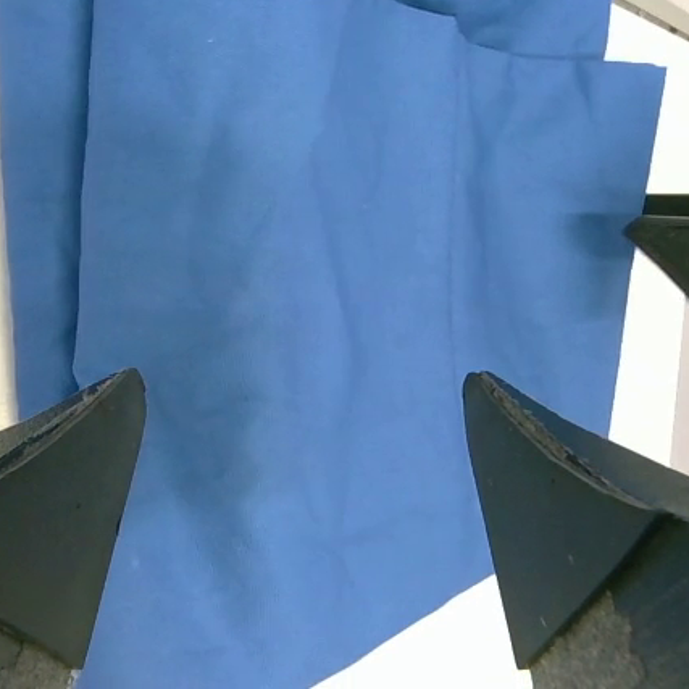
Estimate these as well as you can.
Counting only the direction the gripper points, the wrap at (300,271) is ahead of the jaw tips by 7.6 cm.
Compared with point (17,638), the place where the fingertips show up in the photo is higher.
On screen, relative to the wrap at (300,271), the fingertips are lower.
